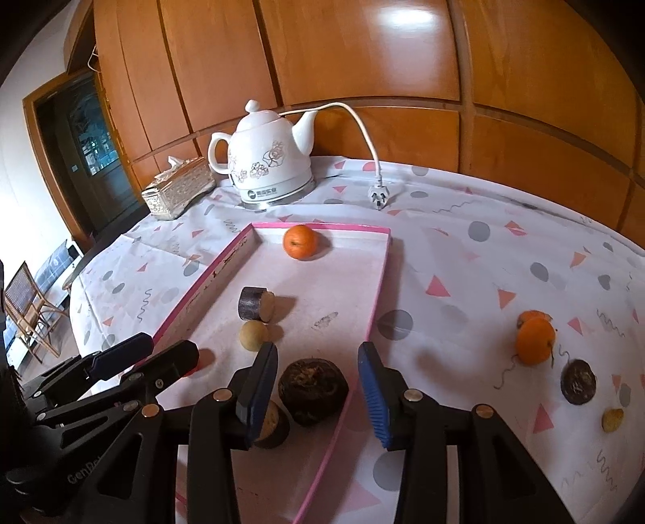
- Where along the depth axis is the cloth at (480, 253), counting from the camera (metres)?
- I'd say 0.254 m.
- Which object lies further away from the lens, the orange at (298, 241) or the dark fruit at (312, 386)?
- The orange lies farther out.
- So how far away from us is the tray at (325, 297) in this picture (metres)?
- The depth is 0.241 m.
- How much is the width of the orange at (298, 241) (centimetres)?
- Around 3.9 cm, I'd say.
